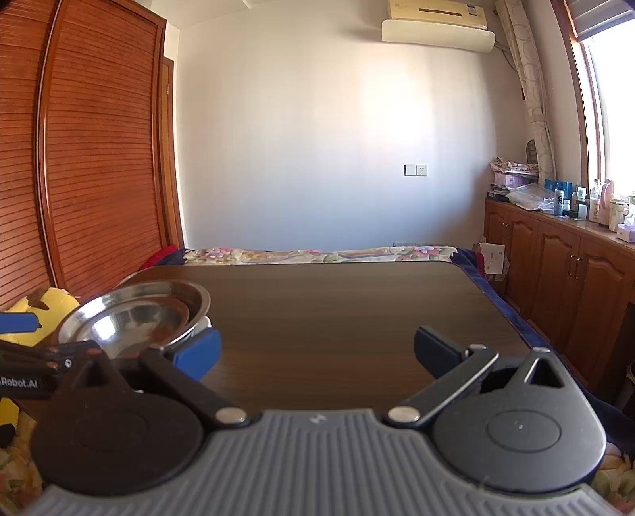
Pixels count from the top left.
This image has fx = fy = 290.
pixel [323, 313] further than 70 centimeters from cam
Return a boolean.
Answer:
False
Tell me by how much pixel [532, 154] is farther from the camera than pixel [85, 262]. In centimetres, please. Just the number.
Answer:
88.7
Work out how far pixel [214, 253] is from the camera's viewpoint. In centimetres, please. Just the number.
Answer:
151.6
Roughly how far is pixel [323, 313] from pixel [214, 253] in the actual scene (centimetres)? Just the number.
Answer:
127.3
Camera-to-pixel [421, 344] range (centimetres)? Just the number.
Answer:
11.7
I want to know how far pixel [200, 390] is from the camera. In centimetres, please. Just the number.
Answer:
6.5
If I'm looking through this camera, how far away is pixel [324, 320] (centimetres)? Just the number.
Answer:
36.5
